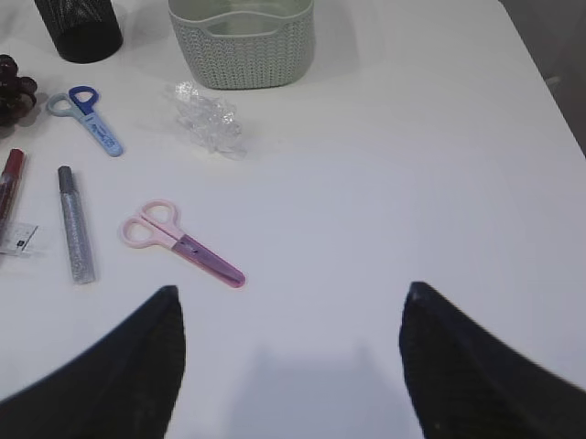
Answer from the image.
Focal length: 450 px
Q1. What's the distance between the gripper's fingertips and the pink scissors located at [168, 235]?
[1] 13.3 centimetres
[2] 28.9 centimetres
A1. 2

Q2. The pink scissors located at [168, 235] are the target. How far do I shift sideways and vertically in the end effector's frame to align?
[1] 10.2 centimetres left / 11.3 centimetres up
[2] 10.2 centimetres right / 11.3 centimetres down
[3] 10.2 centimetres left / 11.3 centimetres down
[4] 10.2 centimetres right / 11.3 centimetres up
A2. 3

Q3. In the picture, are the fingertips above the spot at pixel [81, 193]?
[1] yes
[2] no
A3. 2

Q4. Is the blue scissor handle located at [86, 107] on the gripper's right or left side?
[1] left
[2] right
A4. 1

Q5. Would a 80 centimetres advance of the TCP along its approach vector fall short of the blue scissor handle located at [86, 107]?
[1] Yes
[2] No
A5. 2

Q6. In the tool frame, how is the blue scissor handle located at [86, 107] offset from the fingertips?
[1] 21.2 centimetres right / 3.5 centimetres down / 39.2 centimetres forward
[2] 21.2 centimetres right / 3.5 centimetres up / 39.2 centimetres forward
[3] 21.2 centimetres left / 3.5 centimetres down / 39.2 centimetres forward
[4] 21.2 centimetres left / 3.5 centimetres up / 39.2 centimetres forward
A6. 3

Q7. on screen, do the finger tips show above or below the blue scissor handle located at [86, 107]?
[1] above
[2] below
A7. 2

